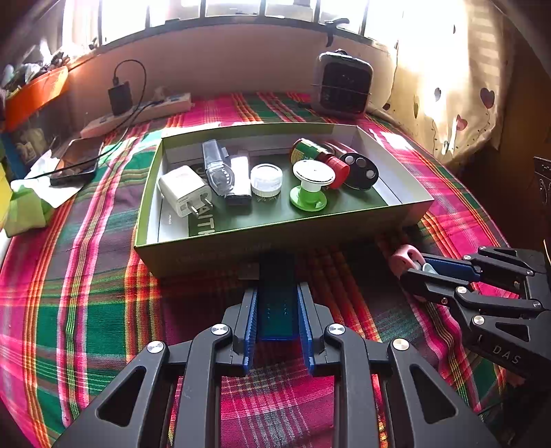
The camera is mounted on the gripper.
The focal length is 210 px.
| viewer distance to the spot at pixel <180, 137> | 19.3 centimeters |
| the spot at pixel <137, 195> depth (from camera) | 17.9 centimeters |
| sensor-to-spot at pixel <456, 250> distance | 16.8 centimeters |
